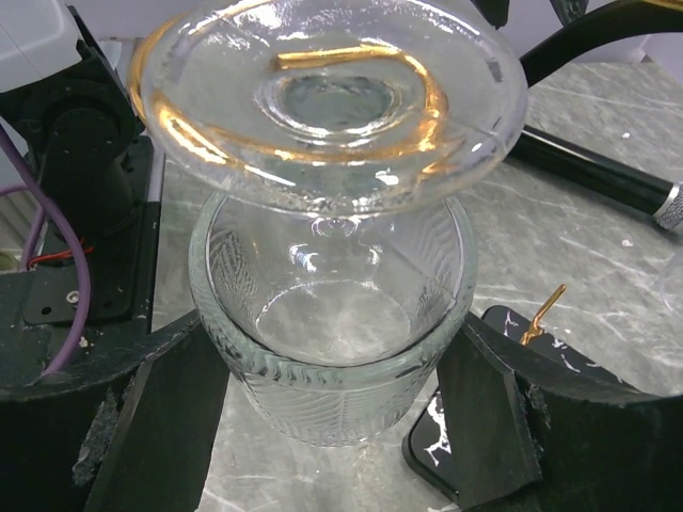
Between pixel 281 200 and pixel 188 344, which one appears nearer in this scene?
pixel 281 200

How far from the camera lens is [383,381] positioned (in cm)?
9.9

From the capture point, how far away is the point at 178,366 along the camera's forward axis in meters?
0.100

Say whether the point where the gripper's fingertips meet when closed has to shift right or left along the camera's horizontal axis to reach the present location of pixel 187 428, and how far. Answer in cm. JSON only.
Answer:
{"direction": "left", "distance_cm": 3.5}

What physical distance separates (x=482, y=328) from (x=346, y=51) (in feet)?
0.245

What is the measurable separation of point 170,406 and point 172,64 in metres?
0.073

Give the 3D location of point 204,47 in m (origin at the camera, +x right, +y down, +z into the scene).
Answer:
(-0.030, -0.042, 0.085)

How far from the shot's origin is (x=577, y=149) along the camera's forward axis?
43.1 centimetres

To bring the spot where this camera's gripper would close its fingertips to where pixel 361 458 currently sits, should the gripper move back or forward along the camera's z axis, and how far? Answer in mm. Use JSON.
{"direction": "forward", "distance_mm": 118}

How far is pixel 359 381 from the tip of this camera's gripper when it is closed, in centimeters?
5.4

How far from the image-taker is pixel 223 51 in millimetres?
86

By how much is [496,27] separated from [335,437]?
350 mm

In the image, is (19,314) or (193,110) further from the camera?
(19,314)

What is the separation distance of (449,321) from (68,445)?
0.077 m

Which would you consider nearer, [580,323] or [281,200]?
[281,200]

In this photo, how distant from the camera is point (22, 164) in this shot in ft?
0.884

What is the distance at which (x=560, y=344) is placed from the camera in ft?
1.018

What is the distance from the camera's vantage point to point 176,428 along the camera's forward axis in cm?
9.9

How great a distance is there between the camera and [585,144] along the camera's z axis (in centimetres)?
49.5

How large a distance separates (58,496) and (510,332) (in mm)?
297

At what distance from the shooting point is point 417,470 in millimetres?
262

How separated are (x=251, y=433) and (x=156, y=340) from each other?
0.195m

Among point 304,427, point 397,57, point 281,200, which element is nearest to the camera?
point 281,200

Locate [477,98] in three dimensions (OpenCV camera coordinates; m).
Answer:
(0.025, -0.030, 0.082)

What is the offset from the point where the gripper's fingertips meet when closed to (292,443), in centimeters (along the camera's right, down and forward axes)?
(-3.1, 10.3, 11.8)

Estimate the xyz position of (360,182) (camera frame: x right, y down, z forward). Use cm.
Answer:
(0.2, -1.2, 7.0)

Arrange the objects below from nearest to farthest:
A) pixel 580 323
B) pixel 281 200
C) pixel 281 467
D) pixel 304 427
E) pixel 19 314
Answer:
pixel 281 200 → pixel 304 427 → pixel 281 467 → pixel 19 314 → pixel 580 323
